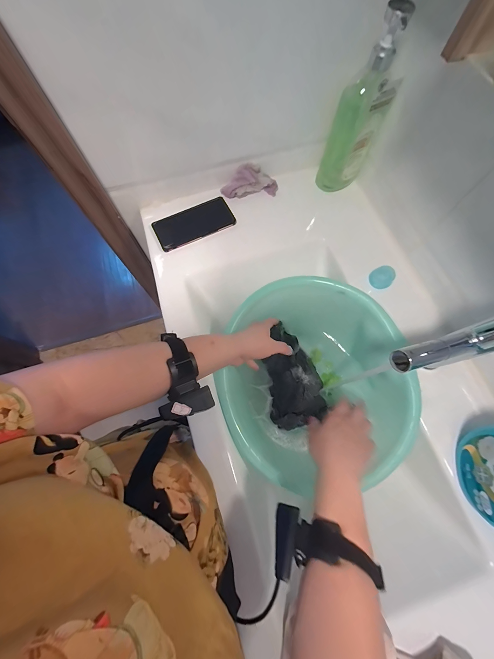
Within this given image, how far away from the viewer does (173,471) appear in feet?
1.061

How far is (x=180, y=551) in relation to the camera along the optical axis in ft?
0.717

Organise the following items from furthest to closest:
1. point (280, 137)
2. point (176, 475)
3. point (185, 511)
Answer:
point (280, 137) → point (176, 475) → point (185, 511)

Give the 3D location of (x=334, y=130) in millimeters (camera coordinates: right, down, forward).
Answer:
(178, -404, 516)

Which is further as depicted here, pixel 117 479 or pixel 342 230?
pixel 342 230

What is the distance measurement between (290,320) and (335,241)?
0.725ft

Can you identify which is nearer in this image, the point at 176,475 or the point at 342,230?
the point at 176,475

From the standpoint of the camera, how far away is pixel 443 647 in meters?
0.328

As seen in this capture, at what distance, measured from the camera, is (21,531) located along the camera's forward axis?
15.6cm

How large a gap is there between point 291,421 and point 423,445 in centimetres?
28.1

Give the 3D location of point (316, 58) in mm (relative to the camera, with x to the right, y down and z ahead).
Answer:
(130, -506, 473)

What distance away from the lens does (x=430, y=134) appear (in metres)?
0.438

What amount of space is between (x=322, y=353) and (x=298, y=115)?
522 millimetres

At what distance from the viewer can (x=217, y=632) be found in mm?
187

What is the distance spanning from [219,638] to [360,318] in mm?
462

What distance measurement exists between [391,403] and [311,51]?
66.7 cm

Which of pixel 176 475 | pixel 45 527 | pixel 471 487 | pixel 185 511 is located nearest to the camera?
pixel 45 527

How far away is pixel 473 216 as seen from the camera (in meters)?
0.418

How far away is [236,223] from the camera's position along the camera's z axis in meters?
0.563

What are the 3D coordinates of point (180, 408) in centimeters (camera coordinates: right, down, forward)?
(-8.6, 10.3, 32.9)

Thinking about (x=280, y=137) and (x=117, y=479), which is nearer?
(x=117, y=479)

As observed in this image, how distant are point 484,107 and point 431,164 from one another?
0.090 meters

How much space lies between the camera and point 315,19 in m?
0.429
